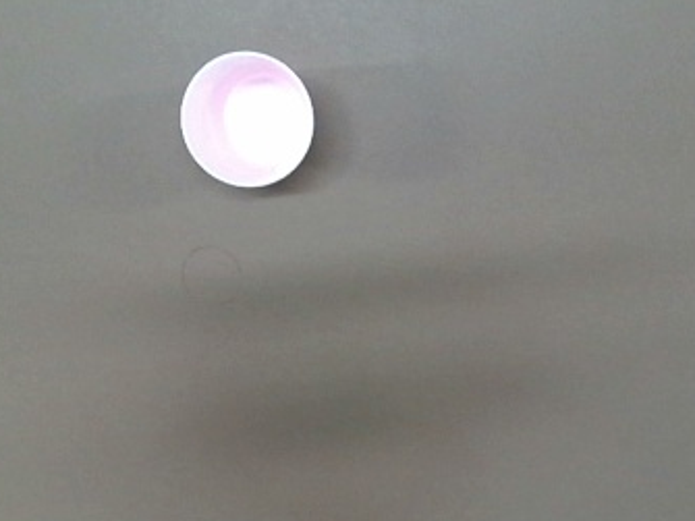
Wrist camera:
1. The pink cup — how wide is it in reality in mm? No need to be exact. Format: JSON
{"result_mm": 80}
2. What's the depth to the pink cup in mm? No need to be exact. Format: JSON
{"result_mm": 518}
